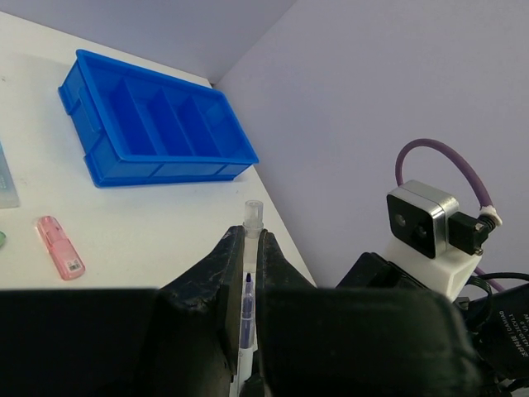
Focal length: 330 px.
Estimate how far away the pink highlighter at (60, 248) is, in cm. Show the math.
Actual size ≈ 8.4 cm
Endpoints: (45, 217), (75, 277)
Apparent size = √((75 − 45)² + (277 − 217)²) = 67 px
Depth = focal length × actual size / apparent size = 330 × 8.4 / 67 = 41.4 cm
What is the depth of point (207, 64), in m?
0.87
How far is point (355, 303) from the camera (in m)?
0.03
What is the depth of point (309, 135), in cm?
82.2
